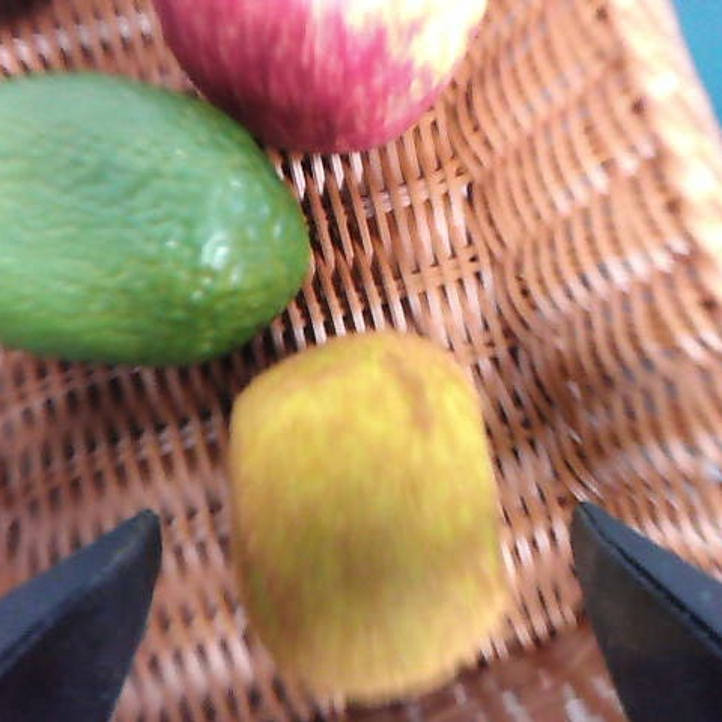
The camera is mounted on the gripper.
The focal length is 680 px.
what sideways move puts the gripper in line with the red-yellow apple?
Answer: Close to 1.1 cm left.
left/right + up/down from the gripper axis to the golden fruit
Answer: Roughly 0.2 cm left and 0.2 cm up.
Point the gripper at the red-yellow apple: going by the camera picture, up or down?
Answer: It has to go up to point at the red-yellow apple.
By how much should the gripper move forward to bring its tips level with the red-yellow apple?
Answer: Estimated 3.4 cm.
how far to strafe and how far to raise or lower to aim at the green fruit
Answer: Shift it 5.0 cm left and 5.2 cm up.
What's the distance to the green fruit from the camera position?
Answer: Depth: 12.2 cm.
